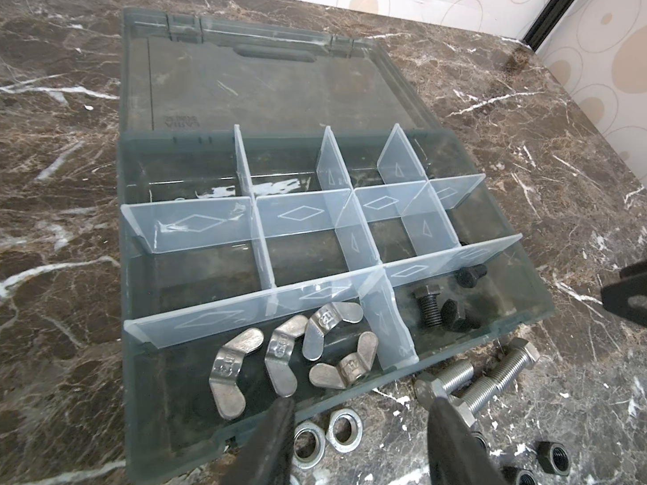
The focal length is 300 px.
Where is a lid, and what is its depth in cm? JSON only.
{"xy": [213, 73], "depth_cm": 32.1}
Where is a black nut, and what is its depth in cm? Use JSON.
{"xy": [553, 457], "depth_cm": 23.5}
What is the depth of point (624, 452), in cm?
26.6
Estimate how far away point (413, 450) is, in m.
0.21
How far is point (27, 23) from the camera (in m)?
0.28
